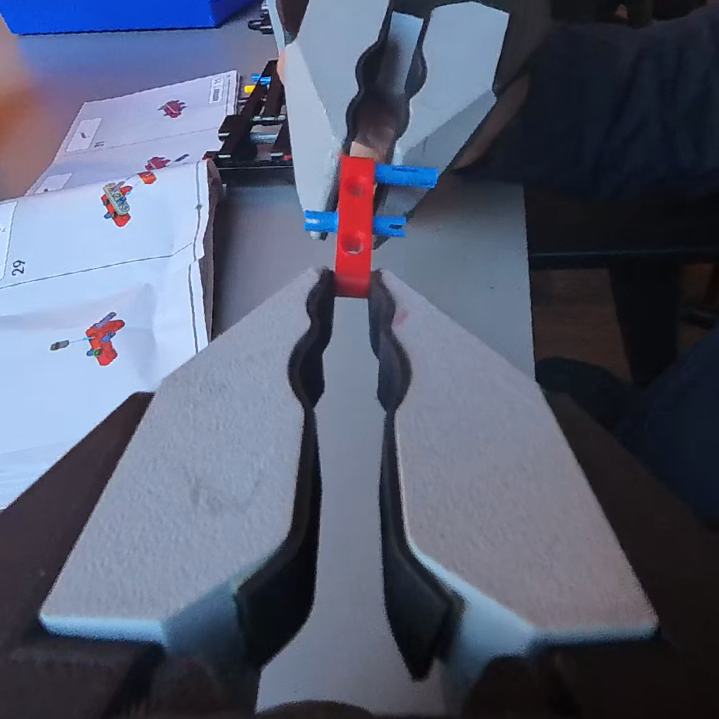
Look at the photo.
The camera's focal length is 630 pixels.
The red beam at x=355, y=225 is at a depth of 5.8 inches.
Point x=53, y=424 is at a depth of 9.7 inches.
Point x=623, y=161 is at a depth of 14.0 inches.
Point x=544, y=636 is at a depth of 2.6 inches.
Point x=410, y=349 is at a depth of 4.1 inches.
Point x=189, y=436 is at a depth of 3.4 inches.
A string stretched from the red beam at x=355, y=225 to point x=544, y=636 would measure 4.1 inches.
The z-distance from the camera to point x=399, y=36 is 8.6 inches.
